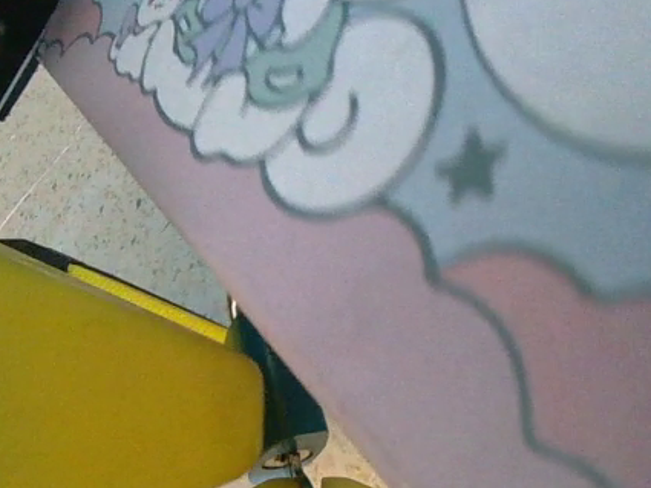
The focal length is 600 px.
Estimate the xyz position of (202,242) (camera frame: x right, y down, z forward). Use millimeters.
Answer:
(-15, 0, 75)

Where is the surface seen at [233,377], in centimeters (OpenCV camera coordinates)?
(-1.1, 1.6, 7.2)

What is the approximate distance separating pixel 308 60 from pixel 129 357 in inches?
1.53

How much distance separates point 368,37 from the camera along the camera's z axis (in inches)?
2.59

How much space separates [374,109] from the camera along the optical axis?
0.063 meters

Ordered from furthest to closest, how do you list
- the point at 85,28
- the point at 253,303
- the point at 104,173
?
the point at 104,173 → the point at 85,28 → the point at 253,303

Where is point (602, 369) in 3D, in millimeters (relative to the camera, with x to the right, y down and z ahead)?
(21, 10, 45)

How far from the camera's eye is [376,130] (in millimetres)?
62

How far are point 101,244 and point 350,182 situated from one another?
209 millimetres

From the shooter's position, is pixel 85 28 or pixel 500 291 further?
pixel 85 28

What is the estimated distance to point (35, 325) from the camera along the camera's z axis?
0.057m

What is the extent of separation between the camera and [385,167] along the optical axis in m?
0.060

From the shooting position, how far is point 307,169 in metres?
0.066

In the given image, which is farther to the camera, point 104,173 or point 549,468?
point 104,173

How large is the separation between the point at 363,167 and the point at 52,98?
312mm

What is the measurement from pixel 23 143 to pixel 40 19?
0.750ft

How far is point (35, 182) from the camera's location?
0.307m

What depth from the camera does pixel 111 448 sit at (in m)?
0.060

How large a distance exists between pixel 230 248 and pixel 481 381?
0.035m

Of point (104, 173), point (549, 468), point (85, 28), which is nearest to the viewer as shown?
point (549, 468)

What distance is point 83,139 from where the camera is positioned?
0.938ft
